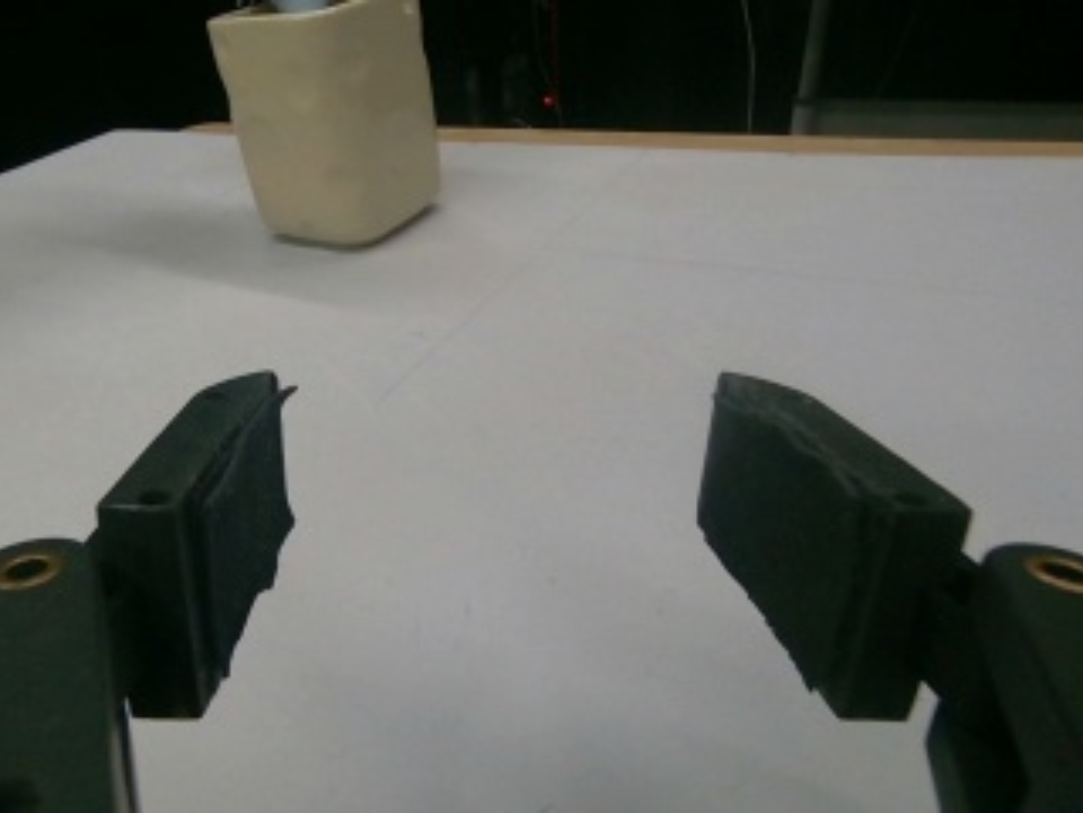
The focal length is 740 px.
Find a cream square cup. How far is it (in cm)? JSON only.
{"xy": [333, 116], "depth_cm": 32.4}
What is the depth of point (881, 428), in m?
0.21
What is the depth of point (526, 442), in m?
0.22
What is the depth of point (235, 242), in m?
0.40
